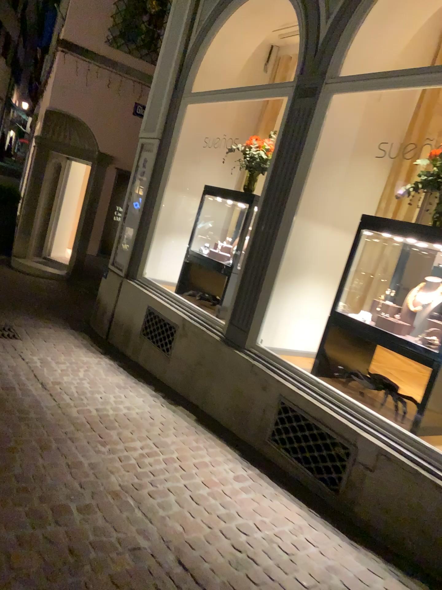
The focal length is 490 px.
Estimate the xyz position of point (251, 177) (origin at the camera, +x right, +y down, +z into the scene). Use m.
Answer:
(0.30, -1.10, 4.83)

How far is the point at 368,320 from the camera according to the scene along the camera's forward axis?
329 cm

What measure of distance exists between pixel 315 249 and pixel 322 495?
5.99 ft

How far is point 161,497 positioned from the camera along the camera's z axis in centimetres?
254

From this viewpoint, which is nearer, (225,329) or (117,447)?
(117,447)

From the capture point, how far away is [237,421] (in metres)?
3.62

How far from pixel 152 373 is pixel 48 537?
2.54 meters

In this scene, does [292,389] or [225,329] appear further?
[225,329]

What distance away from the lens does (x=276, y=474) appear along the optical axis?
308cm

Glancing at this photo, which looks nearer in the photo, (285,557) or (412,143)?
(285,557)

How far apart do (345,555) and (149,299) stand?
3130 millimetres

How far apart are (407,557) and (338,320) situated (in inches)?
60.0

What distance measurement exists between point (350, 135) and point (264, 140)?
3.72ft

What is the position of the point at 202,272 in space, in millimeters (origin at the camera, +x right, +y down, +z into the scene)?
(-171, -161, 4730)

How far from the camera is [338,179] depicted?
3.78m

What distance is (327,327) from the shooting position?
3.50 meters

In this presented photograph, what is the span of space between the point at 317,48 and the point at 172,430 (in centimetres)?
300

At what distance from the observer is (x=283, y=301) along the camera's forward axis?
382 centimetres

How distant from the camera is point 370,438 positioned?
269 centimetres

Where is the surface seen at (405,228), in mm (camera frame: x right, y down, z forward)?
(1201, -392, 3176)

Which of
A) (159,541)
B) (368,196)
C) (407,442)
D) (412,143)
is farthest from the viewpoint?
(368,196)

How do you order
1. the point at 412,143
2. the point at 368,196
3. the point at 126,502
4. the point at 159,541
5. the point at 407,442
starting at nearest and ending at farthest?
the point at 159,541 → the point at 126,502 → the point at 407,442 → the point at 412,143 → the point at 368,196

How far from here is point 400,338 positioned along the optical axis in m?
3.07
